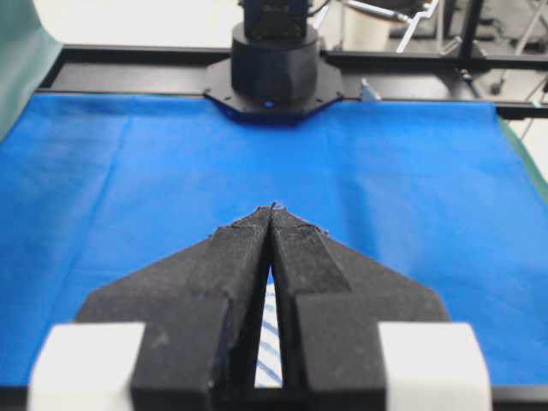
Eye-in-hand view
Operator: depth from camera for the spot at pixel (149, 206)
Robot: 63.9 centimetres.
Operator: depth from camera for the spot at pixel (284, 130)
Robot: 77.9 centimetres.
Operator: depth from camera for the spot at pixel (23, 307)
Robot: 9.2 centimetres.
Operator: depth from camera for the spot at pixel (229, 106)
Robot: 79.1 centimetres.
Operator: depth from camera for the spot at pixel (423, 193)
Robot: 67.4 centimetres.
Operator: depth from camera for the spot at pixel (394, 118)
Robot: 80.2 centimetres.
